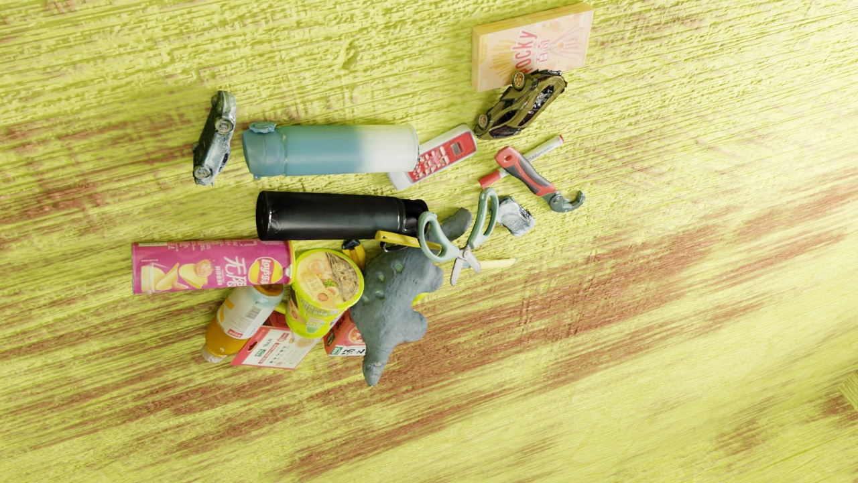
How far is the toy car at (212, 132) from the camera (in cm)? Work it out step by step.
Edge pixels: (232, 94), (197, 184)
Physical span across the view ≈ 11.4 cm
Span in pixels = sqrt((232 - 197)^2 + (184 - 94)^2) = 97 px
Focal length ≈ 620 px
Distance from the camera = focal length * physical span / span in pixels = 620 * 11.4 / 97 = 72.9 cm
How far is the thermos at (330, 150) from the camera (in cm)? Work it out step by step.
Edge pixels: (243, 149), (418, 149)
Physical span across the view ≈ 22.2 cm
Span in pixels = 418 - 243 = 175 px
Distance from the camera = focal length * physical span / span in pixels = 620 * 22.2 / 175 = 78.7 cm
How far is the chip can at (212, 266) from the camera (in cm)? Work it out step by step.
Edge pixels: (132, 269), (293, 262)
Physical span across the view ≈ 22.4 cm
Span in pixels = sqrt((293 - 132)^2 + (269 - 262)^2) = 161 px
Distance from the camera = focal length * physical span / span in pixels = 620 * 22.4 / 161 = 86.3 cm
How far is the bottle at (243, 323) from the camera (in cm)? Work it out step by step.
Edge pixels: (269, 284), (208, 361)
Physical span across the view ≈ 15.4 cm
Span in pixels = sqrt((269 - 208)^2 + (361 - 284)^2) = 98 px
Distance from the camera = focal length * physical span / span in pixels = 620 * 15.4 / 98 = 97.4 cm
